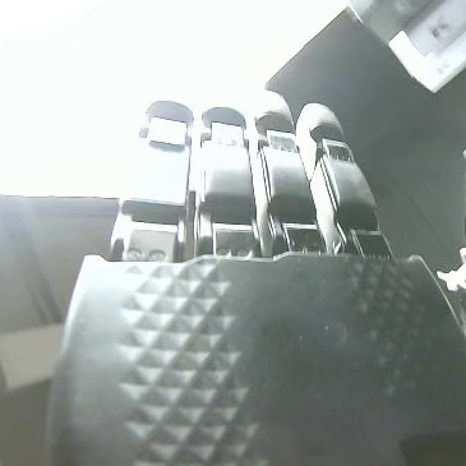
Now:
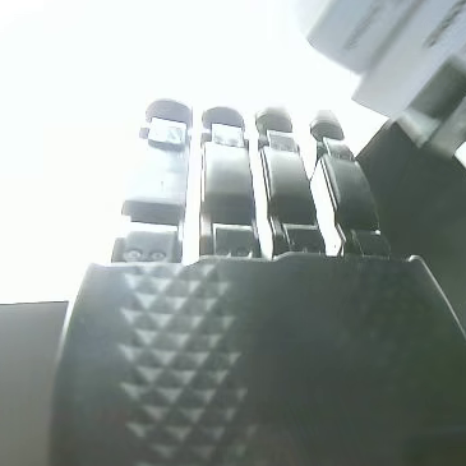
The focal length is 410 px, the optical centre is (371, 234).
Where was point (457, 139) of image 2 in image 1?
[393, 27]
